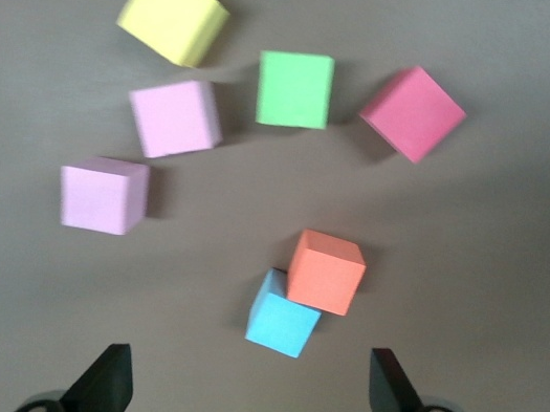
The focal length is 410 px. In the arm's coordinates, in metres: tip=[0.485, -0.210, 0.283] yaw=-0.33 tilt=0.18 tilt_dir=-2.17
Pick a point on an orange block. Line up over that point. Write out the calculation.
Orange block: at (326, 270)
Where the gripper would land: (280, 202)
Offset right in the picture ≈ 0.047 m
Offset up in the picture ≈ -0.056 m
Picture right, in the arm's axes = (cos(yaw), sin(yaw)) = (cos(-0.33), sin(-0.33)) = (0.946, -0.324)
Picture up, in the arm's axes = (-sin(yaw), cos(yaw)) = (0.324, 0.946)
Move = offset right × picture right + offset up × picture up = 0.047 × (0.946, -0.324) + (-0.056) × (0.324, 0.946) = (0.026, -0.068) m
Target = tip + move = (0.485, -0.210) + (0.026, -0.068) = (0.511, -0.278) m
Distance to move = √(0.026² + (-0.068)²) = 0.073 m
Lined up before moving (within 0.02 m)? 0.073 ≥ 0.02, so no
